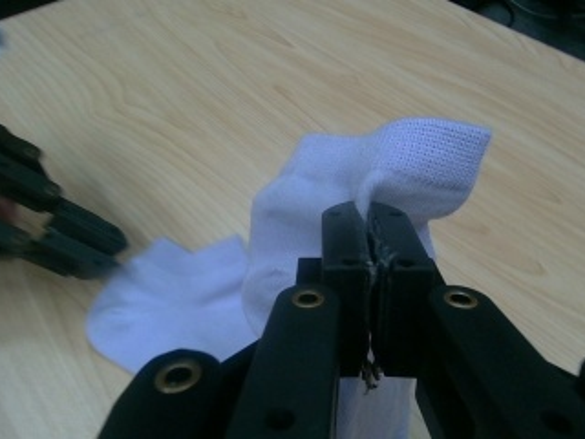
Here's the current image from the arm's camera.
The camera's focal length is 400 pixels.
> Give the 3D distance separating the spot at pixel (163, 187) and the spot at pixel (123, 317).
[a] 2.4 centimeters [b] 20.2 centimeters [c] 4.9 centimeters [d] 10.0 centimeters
d
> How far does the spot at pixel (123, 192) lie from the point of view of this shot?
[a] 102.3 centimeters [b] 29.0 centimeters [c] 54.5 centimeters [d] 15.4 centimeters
b
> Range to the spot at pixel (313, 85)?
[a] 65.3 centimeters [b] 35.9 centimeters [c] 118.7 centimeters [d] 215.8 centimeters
b
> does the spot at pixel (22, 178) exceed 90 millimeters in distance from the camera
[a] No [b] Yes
b
